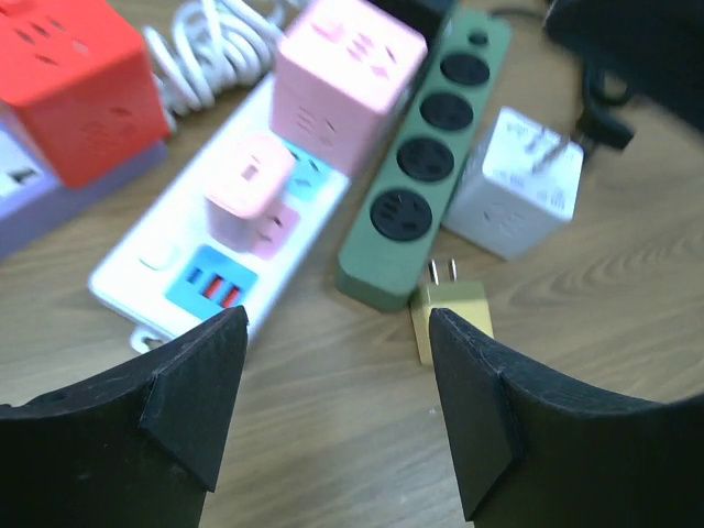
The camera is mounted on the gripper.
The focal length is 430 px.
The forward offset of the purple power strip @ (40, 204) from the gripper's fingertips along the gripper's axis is 7.7 cm.
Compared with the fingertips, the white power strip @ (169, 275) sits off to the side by 8.4 cm left.
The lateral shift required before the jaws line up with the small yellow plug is 6.8 cm right.
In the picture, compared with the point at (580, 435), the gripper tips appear higher.
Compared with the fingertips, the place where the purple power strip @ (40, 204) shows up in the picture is higher.
